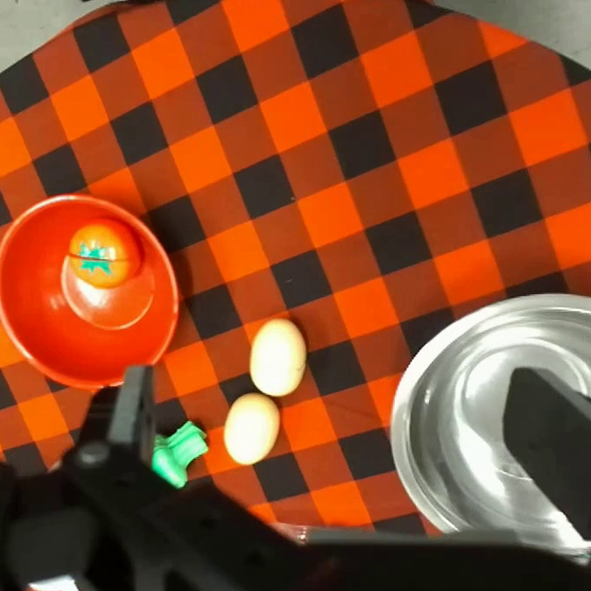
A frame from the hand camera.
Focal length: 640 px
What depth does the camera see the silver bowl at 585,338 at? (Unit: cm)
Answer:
around 43.6 cm
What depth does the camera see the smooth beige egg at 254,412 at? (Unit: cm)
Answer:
around 53.4 cm
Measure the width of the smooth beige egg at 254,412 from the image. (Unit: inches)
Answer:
around 1.7 in
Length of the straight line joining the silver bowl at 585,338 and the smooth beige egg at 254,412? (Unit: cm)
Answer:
around 24.7 cm
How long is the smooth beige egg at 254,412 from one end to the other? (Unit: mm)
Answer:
around 63 mm
